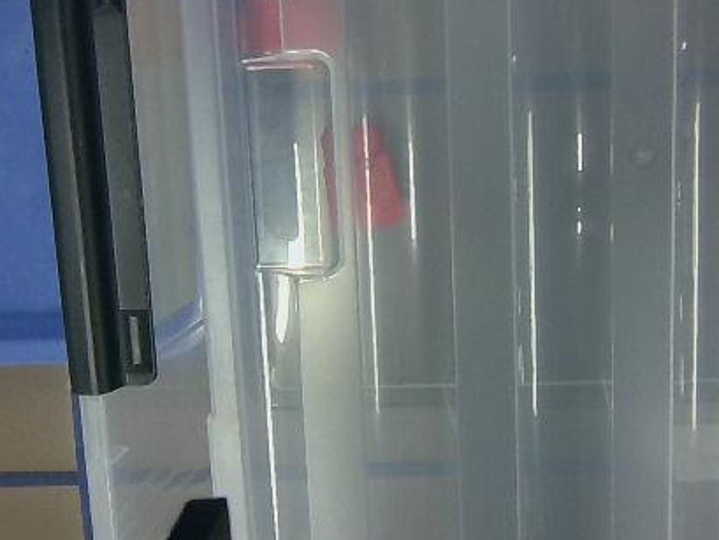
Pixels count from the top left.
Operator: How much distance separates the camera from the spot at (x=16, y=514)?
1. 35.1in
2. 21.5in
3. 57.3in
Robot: 2
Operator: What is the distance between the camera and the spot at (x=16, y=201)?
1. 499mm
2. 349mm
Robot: 1
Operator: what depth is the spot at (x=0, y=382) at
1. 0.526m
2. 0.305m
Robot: 1
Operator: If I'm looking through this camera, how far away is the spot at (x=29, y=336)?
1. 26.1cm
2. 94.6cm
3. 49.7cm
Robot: 3
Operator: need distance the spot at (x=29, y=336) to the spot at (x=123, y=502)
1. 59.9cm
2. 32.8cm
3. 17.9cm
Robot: 3
